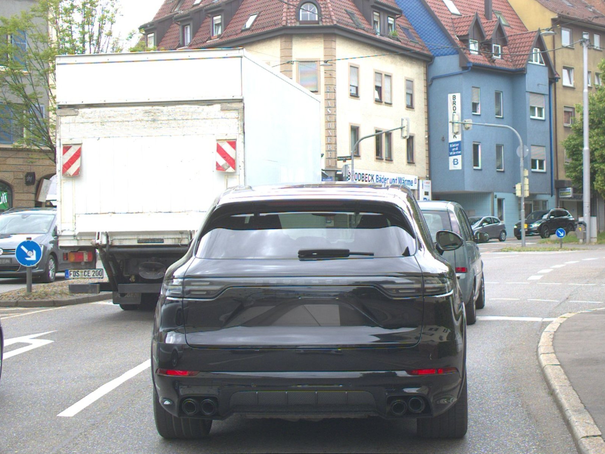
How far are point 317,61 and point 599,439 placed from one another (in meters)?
60.7

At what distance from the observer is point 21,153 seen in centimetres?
5566

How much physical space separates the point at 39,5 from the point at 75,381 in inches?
1867

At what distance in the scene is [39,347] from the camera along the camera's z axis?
1400cm

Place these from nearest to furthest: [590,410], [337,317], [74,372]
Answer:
[337,317] < [590,410] < [74,372]

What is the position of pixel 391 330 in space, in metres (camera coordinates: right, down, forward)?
(0.50, 0.58, 7.32)

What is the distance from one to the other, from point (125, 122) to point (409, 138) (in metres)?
58.2

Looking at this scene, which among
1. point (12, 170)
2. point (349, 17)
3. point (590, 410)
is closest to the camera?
point (590, 410)

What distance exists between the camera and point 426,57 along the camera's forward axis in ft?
250

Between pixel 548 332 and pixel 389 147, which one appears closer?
pixel 548 332

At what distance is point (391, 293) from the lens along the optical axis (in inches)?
289

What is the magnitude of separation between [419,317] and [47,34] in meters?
51.3

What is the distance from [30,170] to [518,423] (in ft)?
160

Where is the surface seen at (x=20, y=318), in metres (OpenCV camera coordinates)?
(-3.88, 1.25, 17.87)

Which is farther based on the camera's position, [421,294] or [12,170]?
[12,170]

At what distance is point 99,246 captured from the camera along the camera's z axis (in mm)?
16742

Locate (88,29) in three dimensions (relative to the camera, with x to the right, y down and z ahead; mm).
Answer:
(-8155, -7470, 49325)

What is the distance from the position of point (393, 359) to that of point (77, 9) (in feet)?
143

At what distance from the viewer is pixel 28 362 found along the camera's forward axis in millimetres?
12748

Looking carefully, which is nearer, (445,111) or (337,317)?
(337,317)

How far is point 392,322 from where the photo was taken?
737 cm

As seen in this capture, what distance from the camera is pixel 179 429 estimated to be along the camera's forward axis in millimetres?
7482

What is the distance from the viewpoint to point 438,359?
7355 mm
